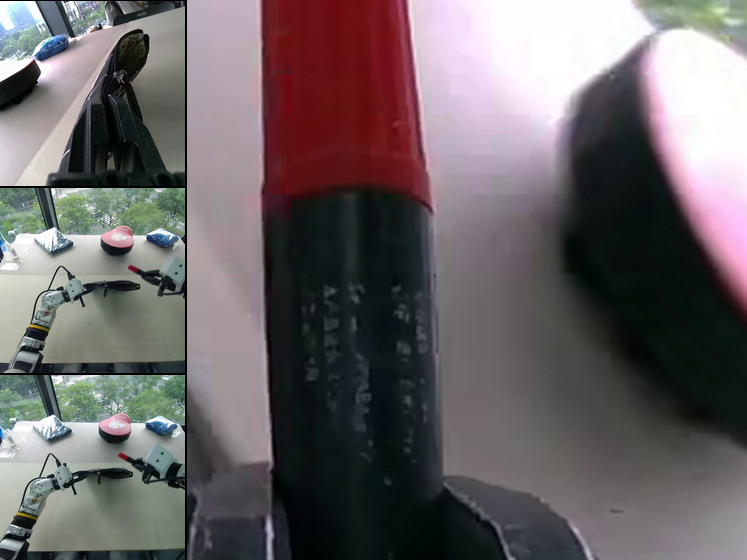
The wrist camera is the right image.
> What's the z-distance of the red marker at (342,295) from the camera (meters)? A rough figure will do. Number only.
0.09
> Does the camera see the surface at (469,558) at a greater distance than the surface at (718,307)? Answer yes or no.
No.
> Which is the closer of the two, the surface at (310,200) or the surface at (688,48)?
surface at (310,200)
> How far are the surface at (469,558) and the surface at (275,317) from each other (meters)? A rough figure will do. Number only.
0.03
> Tell me the distance between the camera and the surface at (275,317). Answer in meters. A rough figure will do. Number only.
0.10
> What's the distance to the surface at (372,456) from the camera position (meters)? A rough figure will do. Number only.
0.09
> distance from camera to the surface at (379,220) (meters)? A rough figure will do. Number only.
0.10
